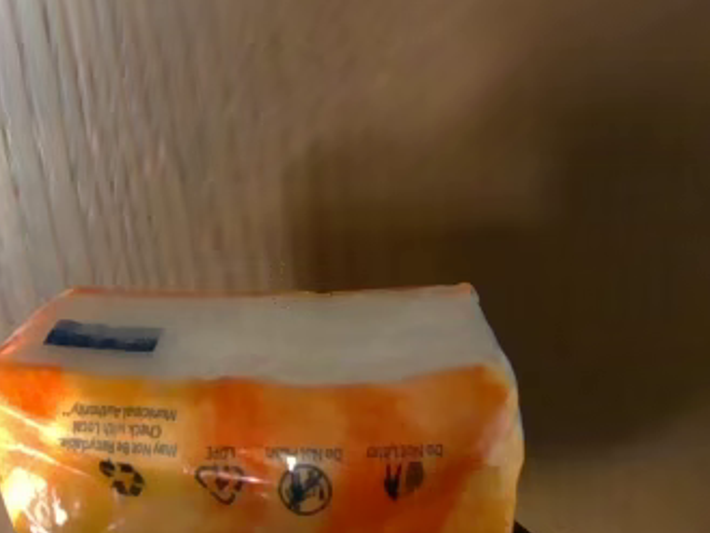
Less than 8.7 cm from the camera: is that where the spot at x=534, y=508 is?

no

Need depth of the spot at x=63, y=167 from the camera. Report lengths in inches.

~4.7 in

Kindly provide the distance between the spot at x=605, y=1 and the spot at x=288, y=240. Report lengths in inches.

~2.6 in

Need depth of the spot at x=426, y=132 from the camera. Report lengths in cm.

~12.6 cm

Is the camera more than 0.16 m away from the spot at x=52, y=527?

no

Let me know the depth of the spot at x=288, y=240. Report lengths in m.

~0.130 m

